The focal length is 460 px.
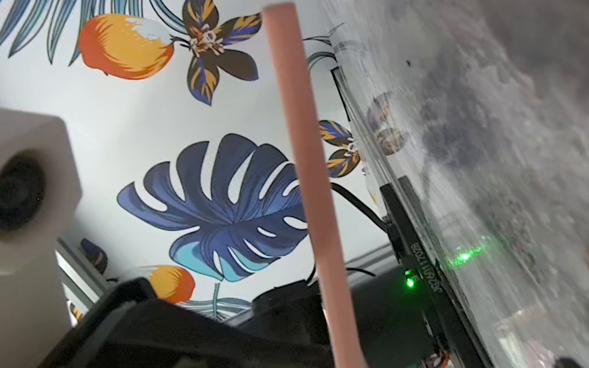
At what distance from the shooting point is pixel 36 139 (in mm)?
134

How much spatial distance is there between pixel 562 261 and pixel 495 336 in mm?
128

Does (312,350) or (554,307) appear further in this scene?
(312,350)

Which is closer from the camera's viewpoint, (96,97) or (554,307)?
(554,307)

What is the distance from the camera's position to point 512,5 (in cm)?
7.0

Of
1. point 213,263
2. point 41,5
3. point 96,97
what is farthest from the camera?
point 213,263

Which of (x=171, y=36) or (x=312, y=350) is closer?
(x=312, y=350)

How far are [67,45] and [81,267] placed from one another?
0.254m

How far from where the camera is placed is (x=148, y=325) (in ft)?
0.510

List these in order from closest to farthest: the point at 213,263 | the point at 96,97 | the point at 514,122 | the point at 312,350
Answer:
the point at 514,122, the point at 312,350, the point at 96,97, the point at 213,263

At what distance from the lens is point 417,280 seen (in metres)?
0.321

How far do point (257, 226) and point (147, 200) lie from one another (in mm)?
137

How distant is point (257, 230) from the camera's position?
0.647m

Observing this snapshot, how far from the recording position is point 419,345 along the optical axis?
0.316m

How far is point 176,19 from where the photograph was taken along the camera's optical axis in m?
0.494

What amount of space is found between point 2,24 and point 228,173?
10.27 inches

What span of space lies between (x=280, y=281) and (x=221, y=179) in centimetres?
18.3

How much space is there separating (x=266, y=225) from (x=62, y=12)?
1.066ft

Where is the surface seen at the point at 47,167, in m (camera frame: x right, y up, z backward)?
(-0.065, 0.006, -0.139)

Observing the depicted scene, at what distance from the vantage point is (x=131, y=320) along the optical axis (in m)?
0.159

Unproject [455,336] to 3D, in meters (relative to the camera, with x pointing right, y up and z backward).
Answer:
(0.099, -0.085, -0.272)

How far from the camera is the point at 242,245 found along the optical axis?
0.655 meters

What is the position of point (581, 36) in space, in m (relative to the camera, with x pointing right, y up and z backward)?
(0.039, 0.019, -0.054)
